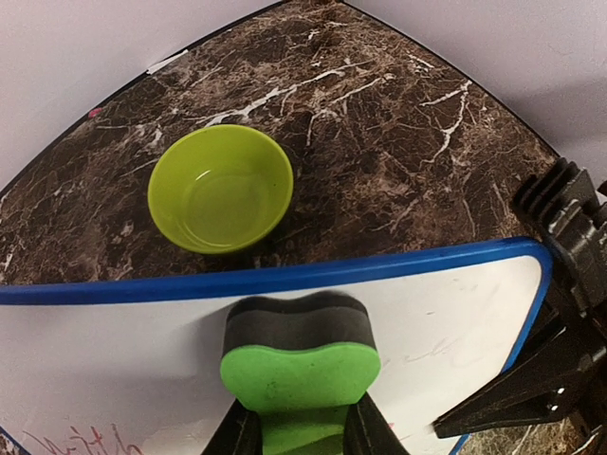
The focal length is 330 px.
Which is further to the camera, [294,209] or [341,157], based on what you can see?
[341,157]

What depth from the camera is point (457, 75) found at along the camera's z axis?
38.5 cm

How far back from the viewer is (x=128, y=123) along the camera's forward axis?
1.069 feet

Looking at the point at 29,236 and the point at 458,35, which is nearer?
the point at 29,236

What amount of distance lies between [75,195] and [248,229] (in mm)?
198

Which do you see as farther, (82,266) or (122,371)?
(82,266)

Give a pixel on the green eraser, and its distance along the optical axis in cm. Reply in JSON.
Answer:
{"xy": [300, 365], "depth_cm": 6.9}

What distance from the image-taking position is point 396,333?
0.096 metres

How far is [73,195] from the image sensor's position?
28.9 centimetres

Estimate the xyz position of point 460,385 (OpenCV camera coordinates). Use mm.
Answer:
(70, 66, 114)

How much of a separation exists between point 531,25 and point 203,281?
0.506 metres

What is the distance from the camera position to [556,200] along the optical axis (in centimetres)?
7.0

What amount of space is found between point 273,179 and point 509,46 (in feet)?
1.343

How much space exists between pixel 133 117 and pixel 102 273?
18.4cm

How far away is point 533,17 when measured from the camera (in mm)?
292

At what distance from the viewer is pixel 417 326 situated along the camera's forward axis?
95 millimetres

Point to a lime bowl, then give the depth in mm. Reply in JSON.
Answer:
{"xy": [220, 188], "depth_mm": 286}

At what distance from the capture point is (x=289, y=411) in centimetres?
7.6

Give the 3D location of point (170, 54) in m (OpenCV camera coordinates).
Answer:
(-0.178, -0.248, 0.395)
